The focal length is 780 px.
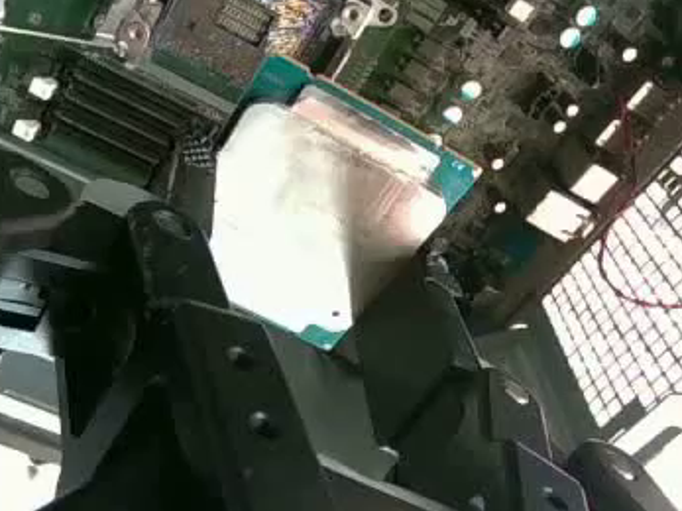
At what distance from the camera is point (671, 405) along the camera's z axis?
247 millimetres

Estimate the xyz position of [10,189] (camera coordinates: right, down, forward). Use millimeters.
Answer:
(-42, -8, 95)

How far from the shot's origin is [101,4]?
11.64 inches

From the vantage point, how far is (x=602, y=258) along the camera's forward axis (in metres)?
0.323

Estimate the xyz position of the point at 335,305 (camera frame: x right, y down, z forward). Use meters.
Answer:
(-0.001, 0.010, 0.153)

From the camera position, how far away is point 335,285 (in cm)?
15.2

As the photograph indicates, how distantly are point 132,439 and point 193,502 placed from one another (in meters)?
0.015

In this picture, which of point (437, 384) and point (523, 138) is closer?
point (437, 384)

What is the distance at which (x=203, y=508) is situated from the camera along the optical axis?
70mm

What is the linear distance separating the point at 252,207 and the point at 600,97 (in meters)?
0.225

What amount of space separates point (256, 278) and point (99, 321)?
48 mm

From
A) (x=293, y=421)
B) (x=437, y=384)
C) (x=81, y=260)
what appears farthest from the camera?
(x=437, y=384)

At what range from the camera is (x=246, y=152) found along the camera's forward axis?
0.475ft

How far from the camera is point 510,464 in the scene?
0.098m

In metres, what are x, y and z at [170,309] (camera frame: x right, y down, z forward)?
(-0.020, 0.006, 0.088)

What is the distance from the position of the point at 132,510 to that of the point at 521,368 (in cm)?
26.7

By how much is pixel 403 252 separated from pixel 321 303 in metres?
0.019

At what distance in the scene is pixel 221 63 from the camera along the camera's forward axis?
30.9 centimetres

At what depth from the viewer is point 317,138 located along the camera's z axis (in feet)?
0.478

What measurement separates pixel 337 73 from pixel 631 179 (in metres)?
0.123

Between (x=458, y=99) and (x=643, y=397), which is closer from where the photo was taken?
(x=643, y=397)

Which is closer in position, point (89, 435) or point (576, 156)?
point (89, 435)

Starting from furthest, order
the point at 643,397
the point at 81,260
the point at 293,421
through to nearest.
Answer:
the point at 643,397 > the point at 81,260 > the point at 293,421
